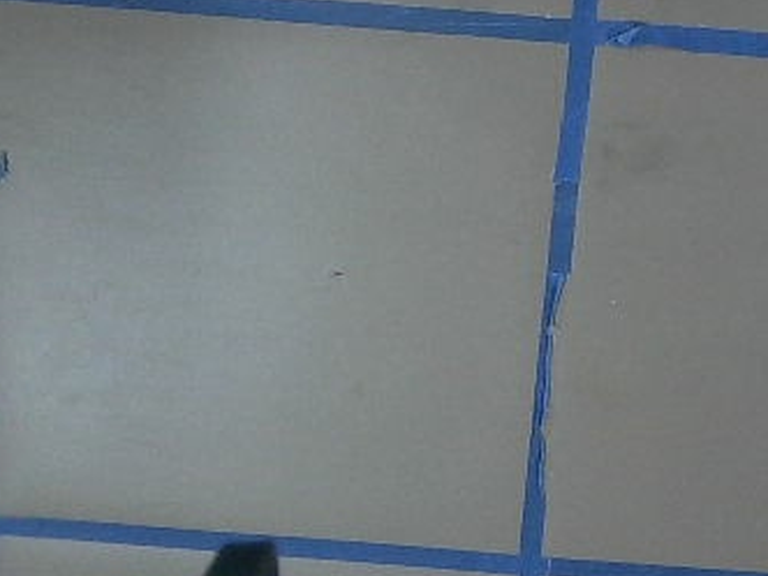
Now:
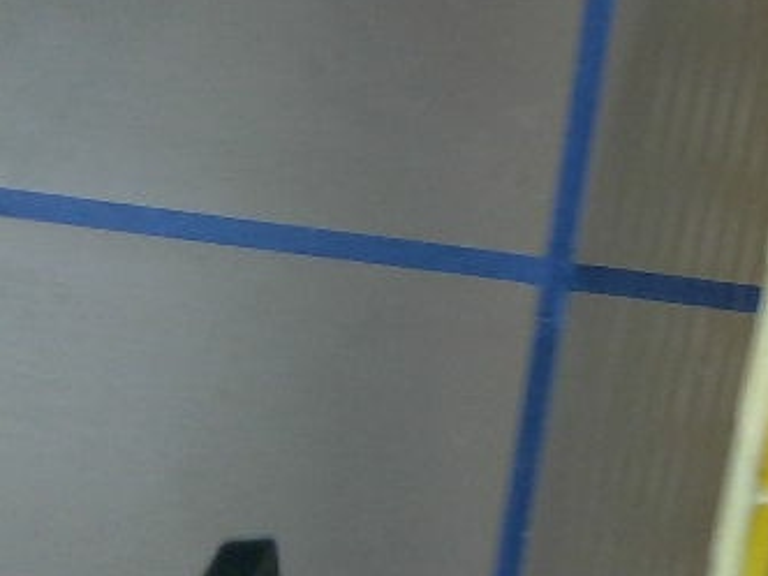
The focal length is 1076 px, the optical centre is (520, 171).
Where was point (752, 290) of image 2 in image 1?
out of view
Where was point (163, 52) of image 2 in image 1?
out of view
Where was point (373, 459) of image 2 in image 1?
out of view
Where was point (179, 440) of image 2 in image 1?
out of view
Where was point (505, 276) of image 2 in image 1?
out of view
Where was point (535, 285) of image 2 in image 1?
out of view
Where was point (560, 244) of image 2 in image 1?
out of view
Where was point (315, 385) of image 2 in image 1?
out of view
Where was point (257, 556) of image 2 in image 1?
on the gripper
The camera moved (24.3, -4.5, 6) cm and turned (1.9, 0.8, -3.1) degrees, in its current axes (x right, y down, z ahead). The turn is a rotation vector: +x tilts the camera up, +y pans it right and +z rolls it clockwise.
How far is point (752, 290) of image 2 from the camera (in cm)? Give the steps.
Match in image 1: out of view, so can't triangulate
Estimated depth: about 37.8 cm
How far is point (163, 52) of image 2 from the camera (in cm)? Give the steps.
Match in image 1: out of view, so can't triangulate
Estimated depth: about 36.5 cm
